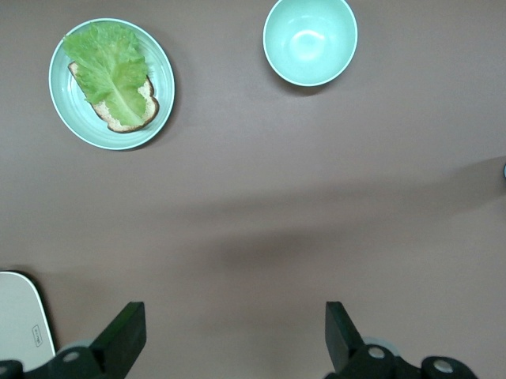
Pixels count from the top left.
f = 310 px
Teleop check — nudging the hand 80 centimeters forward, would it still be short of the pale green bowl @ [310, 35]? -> no
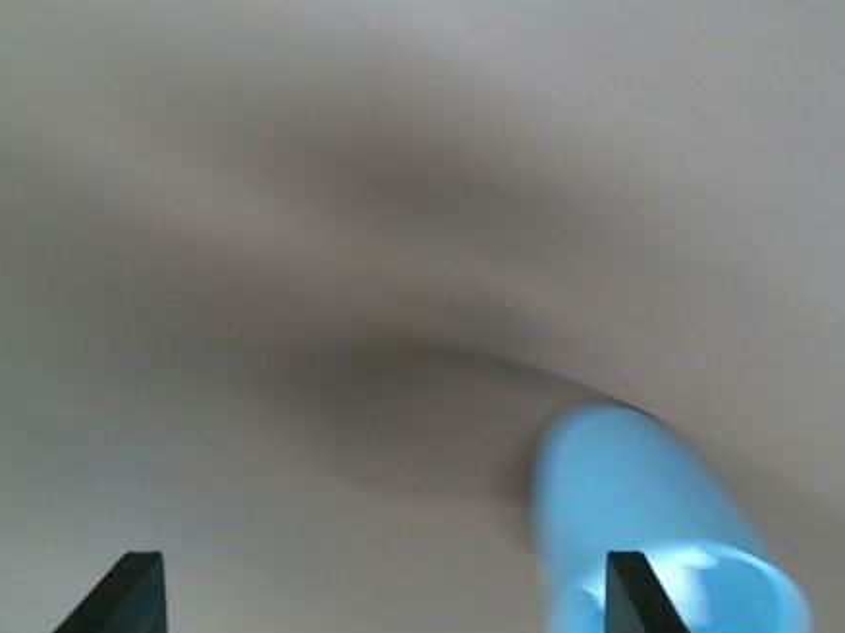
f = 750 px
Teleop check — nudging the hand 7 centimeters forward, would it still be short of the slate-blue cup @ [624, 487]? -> yes
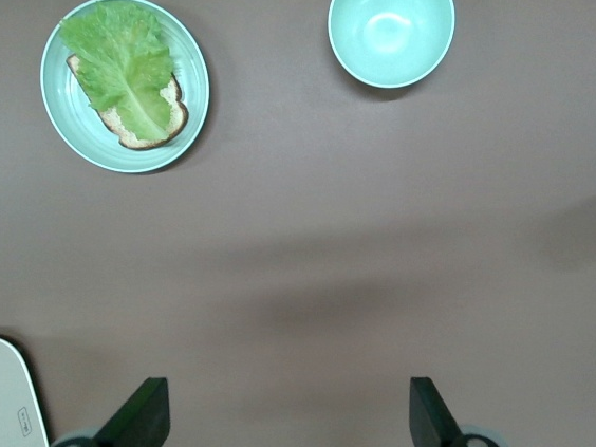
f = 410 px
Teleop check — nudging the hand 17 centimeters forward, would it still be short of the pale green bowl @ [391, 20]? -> yes
